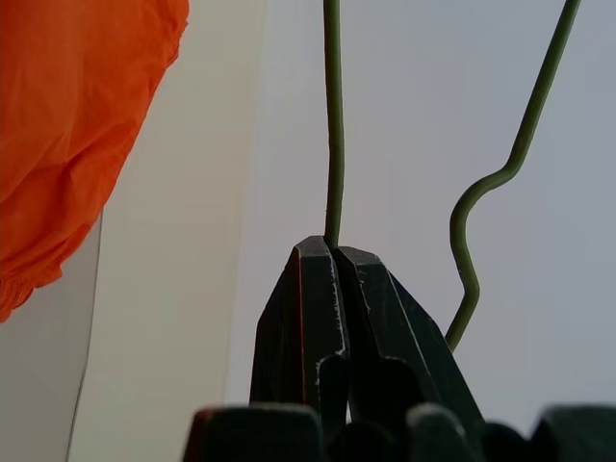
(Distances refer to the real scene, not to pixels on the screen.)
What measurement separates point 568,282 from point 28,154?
2.202ft

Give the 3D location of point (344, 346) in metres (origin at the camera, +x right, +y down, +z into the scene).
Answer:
(0.006, 0.019, 0.061)

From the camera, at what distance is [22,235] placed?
211mm

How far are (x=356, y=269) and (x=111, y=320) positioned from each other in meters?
0.37

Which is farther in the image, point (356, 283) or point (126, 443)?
point (126, 443)

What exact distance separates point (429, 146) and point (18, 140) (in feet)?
1.89

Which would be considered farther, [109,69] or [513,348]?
[513,348]

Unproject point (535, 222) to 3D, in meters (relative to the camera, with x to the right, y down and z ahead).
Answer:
(0.351, -0.011, 0.572)

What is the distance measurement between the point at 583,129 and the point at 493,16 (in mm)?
227

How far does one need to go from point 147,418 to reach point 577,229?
65.1 cm

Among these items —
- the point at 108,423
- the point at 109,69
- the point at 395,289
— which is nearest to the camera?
the point at 395,289

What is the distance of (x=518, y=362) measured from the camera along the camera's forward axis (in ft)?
1.90

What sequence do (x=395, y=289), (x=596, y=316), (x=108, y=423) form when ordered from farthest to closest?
(x=596, y=316) → (x=108, y=423) → (x=395, y=289)

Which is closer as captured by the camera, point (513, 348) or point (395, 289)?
point (395, 289)

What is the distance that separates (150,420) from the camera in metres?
0.45

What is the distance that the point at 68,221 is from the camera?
23.5 centimetres

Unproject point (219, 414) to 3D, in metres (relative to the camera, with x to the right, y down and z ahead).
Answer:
(-0.011, 0.024, 0.048)

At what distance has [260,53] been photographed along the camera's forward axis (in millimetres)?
629

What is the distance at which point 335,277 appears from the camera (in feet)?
0.24

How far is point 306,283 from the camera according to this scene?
0.07 m

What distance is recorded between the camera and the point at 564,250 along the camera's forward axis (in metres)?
0.57

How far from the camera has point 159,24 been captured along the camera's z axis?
11.47 inches

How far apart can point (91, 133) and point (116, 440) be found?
32.8 centimetres
